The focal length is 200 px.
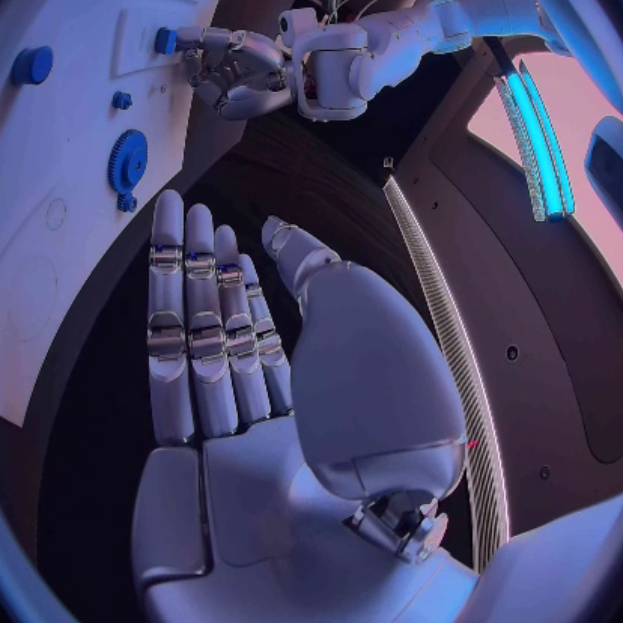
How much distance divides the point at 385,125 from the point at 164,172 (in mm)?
3270

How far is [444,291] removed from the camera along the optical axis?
1.70 meters

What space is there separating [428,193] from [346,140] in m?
1.35

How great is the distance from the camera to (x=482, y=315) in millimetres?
1289

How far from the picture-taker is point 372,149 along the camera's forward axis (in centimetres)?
264.5

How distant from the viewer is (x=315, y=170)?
1.79m

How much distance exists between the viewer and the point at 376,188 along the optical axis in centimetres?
283.4

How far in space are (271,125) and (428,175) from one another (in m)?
2.01

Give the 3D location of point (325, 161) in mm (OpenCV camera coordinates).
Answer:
(173, -1389, 2084)

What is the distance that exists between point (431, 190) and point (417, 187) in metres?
0.30

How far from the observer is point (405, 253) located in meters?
2.22

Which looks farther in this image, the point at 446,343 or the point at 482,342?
the point at 446,343

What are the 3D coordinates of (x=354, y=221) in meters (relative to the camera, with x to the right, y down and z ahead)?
(0.398, -0.657, 1.761)

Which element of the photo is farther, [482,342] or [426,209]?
[426,209]

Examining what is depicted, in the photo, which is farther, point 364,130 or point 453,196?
point 364,130

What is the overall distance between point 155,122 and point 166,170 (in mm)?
91

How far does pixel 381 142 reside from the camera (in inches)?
100.95

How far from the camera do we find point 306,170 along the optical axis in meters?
1.67

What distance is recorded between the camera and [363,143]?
2.59 metres

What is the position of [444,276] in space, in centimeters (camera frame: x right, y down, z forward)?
(131.7, -26.2, 173.3)

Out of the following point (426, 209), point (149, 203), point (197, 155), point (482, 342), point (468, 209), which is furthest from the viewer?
point (426, 209)

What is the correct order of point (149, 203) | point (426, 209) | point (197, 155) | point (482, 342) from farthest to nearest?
point (426, 209) → point (482, 342) → point (197, 155) → point (149, 203)

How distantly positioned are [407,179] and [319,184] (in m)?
1.72
